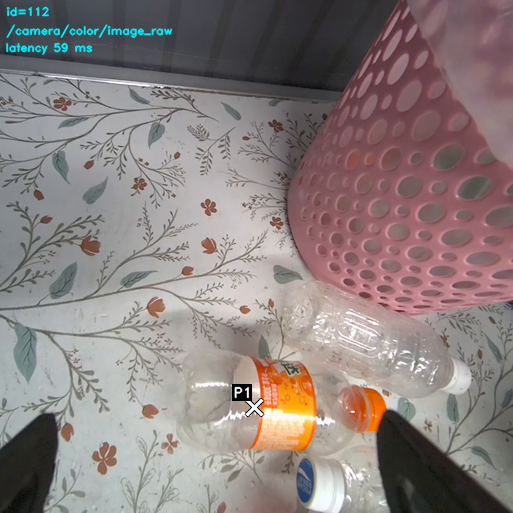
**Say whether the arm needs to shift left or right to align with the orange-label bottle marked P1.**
Right.

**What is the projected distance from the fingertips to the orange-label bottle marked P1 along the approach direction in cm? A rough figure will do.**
8 centimetres.

